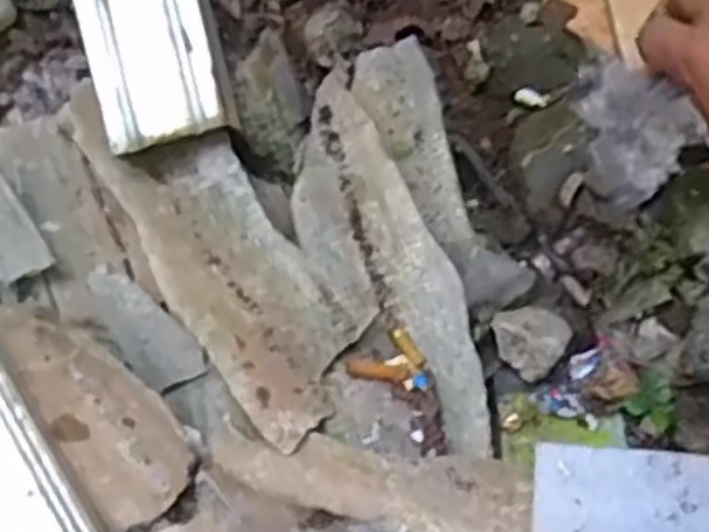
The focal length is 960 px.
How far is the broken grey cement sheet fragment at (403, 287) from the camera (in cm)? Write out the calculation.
Edge pixels: (310, 121), (492, 453)
Real span ≈ 23.5 cm
Span in pixels = √((492 - 310)² + (453 - 121)²) = 379 px
Distance from the camera = focal length · real span / span in pixels = 960 · 23.5 / 379 = 59.5 cm
